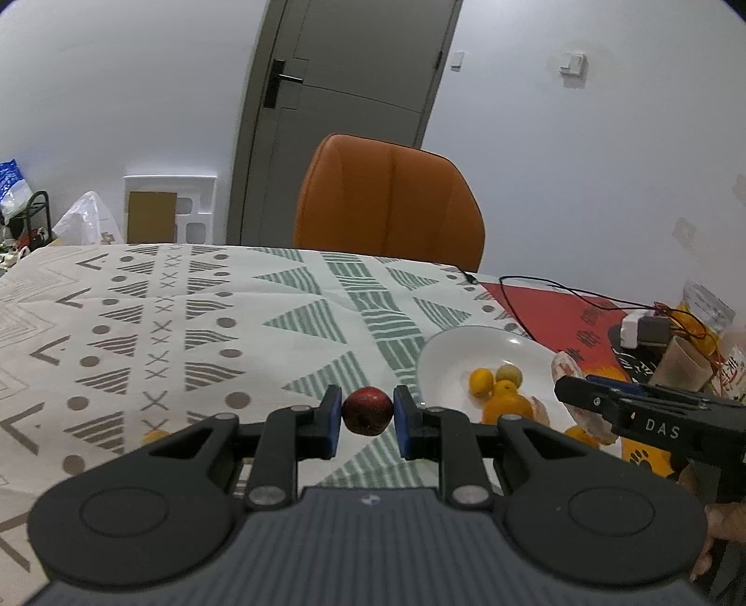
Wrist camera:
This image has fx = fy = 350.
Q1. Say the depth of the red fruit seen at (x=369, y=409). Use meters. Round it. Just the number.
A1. 0.13

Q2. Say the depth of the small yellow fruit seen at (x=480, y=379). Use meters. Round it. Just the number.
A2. 0.29

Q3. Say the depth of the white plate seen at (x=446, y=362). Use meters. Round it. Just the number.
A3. 0.30

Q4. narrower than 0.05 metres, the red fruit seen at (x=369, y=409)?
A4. yep

